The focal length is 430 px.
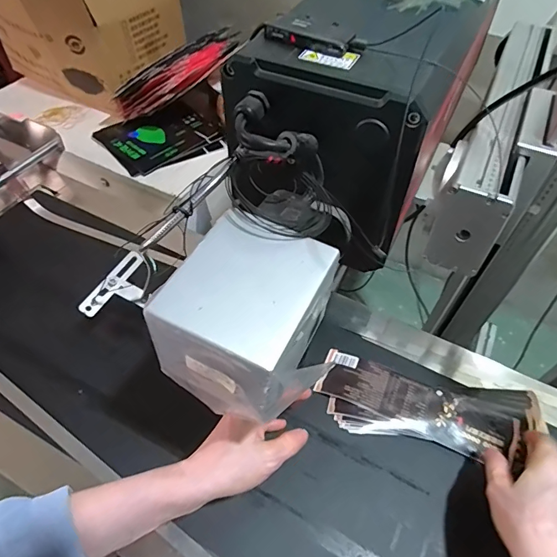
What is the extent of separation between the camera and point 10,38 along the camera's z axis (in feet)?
3.459

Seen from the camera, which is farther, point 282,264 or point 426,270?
point 426,270

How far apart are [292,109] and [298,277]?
140mm

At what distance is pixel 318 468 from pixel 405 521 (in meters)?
0.101

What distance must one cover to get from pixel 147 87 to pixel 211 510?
0.841 meters

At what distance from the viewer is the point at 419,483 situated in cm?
46.1

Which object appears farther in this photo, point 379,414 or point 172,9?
point 172,9

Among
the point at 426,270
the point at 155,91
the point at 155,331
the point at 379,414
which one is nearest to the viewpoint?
the point at 155,331

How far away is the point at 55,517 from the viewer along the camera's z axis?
34.2cm

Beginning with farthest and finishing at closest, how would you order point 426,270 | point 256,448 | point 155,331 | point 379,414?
1. point 426,270
2. point 379,414
3. point 256,448
4. point 155,331

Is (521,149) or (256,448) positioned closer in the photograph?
(256,448)

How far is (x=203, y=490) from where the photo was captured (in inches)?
14.72

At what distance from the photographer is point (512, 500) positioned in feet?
1.222

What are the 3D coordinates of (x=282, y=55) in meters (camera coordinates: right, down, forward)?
(0.003, -0.181, 0.347)

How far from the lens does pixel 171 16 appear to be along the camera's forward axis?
3.384 ft

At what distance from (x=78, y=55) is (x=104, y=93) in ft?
0.309

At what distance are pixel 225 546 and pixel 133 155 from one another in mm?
848

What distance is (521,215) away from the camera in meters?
0.566

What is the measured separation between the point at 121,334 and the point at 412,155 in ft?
1.328

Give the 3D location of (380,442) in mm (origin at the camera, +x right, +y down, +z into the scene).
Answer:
(116, 187, 489)

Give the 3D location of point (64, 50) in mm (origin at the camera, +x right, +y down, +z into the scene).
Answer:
(-472, -502, 945)

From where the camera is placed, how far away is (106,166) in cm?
100.5

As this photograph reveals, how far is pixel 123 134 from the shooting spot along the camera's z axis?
1.032 meters
